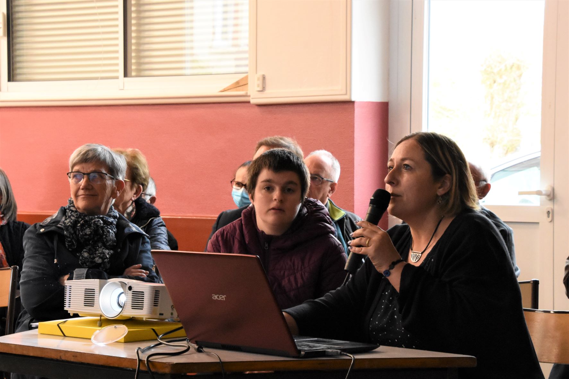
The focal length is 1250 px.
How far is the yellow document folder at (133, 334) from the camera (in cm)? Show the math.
Edges: (38, 326), (185, 333)
Actual span ≈ 39.4 cm
Apparent span = √((185 − 38)² + (333 − 326)²) = 147 px
Depth = focal length × actual span ÷ apparent span = 1250 × 39.4 ÷ 147 = 335.0 cm
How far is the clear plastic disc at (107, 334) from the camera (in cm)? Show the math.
Edges: (91, 340), (127, 328)
Actual span ≈ 9.9 cm
Apparent span = √((127 − 91)² + (340 − 328)²) = 38 px
Depth = focal length × actual span ÷ apparent span = 1250 × 9.9 ÷ 38 = 325.7 cm
